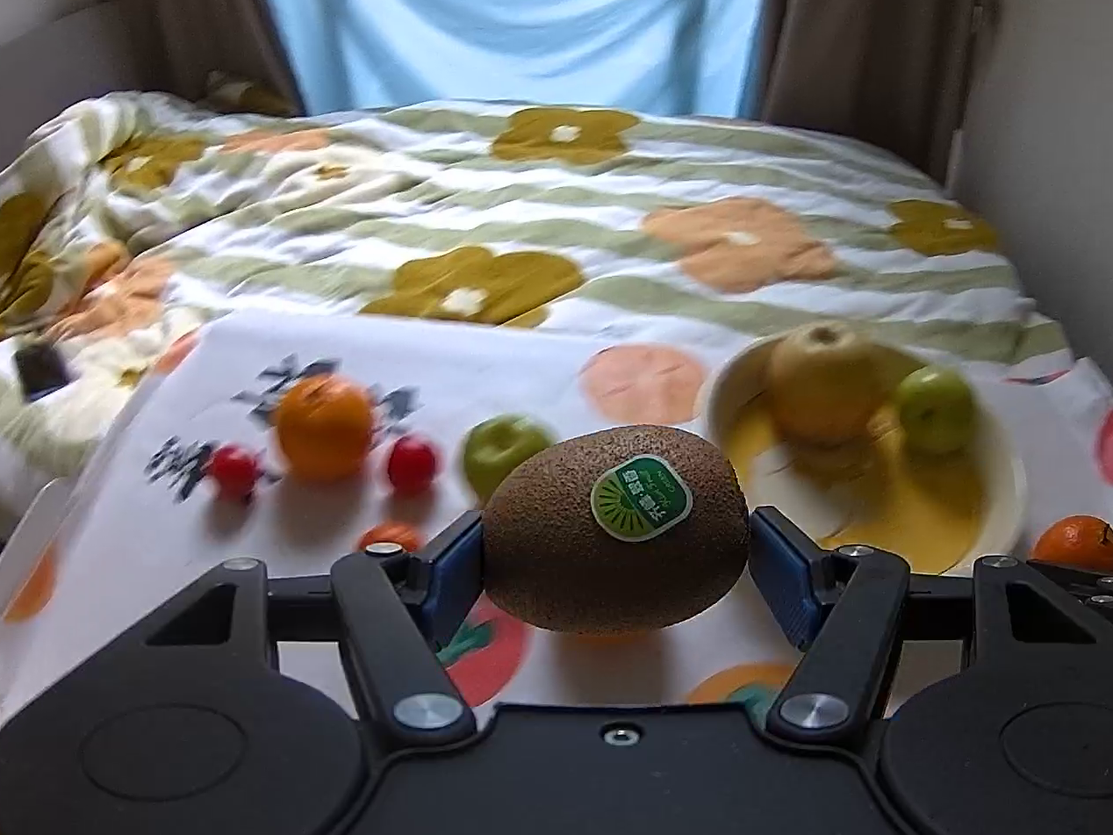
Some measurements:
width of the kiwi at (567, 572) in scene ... 6 cm
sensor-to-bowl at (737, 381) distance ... 39 cm
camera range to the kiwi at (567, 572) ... 13 cm
